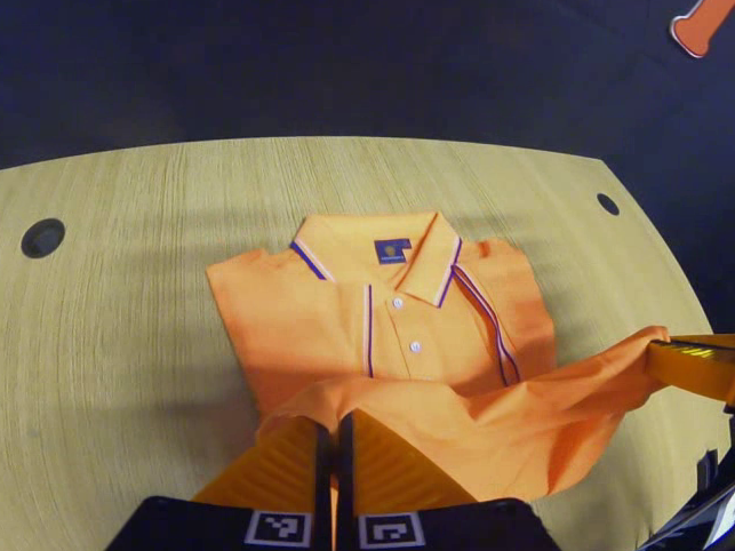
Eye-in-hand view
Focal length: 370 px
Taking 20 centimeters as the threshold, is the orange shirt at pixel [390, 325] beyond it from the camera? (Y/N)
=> Y
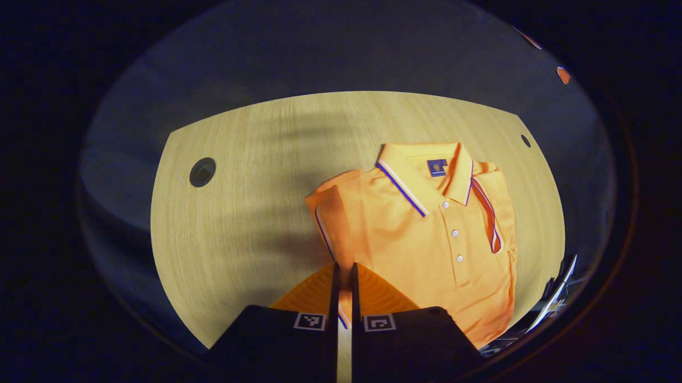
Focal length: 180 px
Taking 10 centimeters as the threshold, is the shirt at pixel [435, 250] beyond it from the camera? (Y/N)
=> Y
